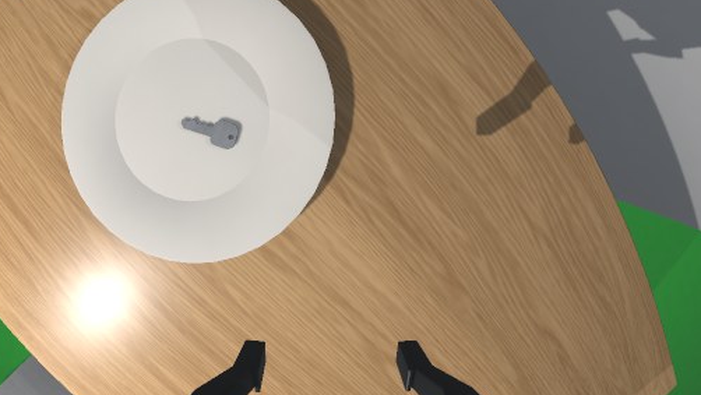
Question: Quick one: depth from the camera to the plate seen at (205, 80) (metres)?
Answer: About 0.261 m

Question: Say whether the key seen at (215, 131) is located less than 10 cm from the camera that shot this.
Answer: No

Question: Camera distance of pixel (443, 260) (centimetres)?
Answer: About 30.9 cm

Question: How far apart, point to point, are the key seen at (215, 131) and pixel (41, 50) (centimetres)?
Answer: About 18.1 cm

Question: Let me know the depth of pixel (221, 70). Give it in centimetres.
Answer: About 26.0 cm

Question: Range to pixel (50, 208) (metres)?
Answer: About 0.269 m

